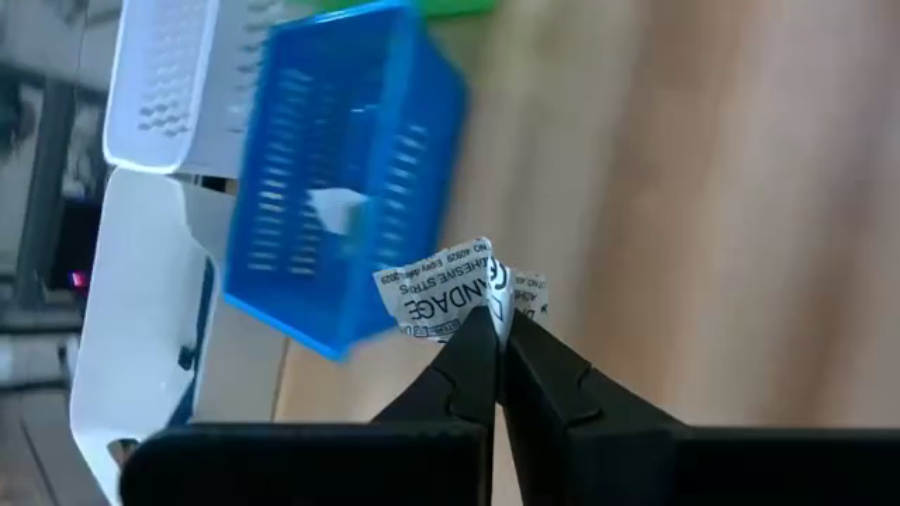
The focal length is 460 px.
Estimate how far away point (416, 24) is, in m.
0.188
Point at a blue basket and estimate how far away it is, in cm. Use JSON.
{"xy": [360, 96], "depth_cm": 27.6}
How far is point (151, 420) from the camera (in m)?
0.332
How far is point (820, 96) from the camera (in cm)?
14.4
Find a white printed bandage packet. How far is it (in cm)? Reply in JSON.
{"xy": [432, 290], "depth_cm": 11.1}
